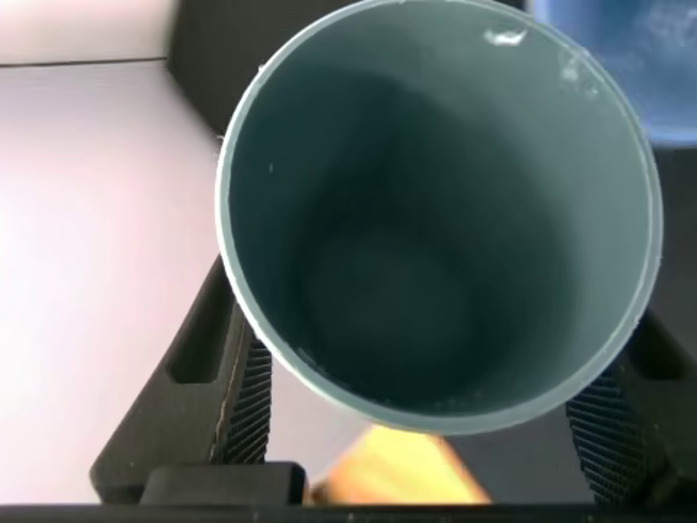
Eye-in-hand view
Calculate the distance from the surface at <13, 125> to the surface at <86, 185>.
Approximately 66mm.
Tell me the distance from the viewpoint to the surface at <13, 125>.
About 352mm from the camera.
Where along the depth axis is the surface at <98, 209>, counting from the camera?
Roughly 354mm.
Work out how far the surface at <386, 462> is from the surface at <537, 472>.
Somewhere around 139mm.
How much distance separates the camera from the surface at <86, 185>?
About 359mm.
Is the gap between the camera and the surface at <34, 89> smaller than 750mm? Return a boolean.
True
